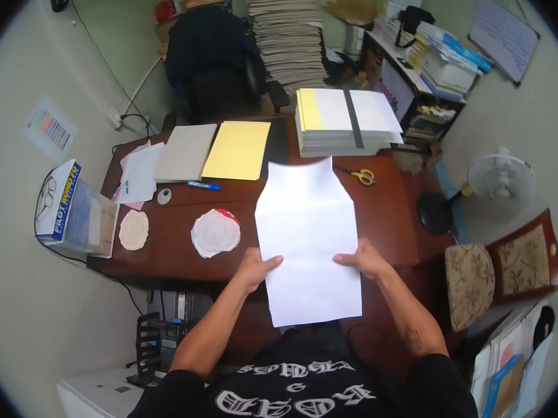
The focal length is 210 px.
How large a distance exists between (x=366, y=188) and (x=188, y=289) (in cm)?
92.0

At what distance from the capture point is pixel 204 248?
0.659m

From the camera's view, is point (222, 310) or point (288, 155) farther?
point (288, 155)

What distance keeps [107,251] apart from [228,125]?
744 mm

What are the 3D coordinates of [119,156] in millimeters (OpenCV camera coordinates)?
(-831, -278, 868)

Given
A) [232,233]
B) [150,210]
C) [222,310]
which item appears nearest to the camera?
[222,310]

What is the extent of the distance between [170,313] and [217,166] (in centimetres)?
78.0

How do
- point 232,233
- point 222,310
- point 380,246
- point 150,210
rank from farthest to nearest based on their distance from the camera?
point 150,210 > point 232,233 > point 380,246 > point 222,310

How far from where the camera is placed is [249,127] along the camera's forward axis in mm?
830

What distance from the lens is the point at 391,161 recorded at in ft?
2.469

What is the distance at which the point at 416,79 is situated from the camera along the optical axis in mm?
1035

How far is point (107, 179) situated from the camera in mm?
813

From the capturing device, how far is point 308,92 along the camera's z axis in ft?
2.226

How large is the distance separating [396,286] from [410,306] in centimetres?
5.4

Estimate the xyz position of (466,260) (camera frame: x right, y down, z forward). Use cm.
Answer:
(103.3, 27.7, 80.7)

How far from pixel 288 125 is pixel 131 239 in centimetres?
77.0

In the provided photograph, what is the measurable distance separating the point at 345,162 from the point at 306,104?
0.252 metres

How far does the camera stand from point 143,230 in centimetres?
69.4

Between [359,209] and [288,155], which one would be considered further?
[288,155]

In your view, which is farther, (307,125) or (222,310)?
(307,125)

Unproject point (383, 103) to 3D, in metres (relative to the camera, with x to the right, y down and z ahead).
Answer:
(0.380, -0.385, 0.642)

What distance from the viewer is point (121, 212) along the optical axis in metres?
0.746

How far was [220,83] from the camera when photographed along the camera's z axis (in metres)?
1.199
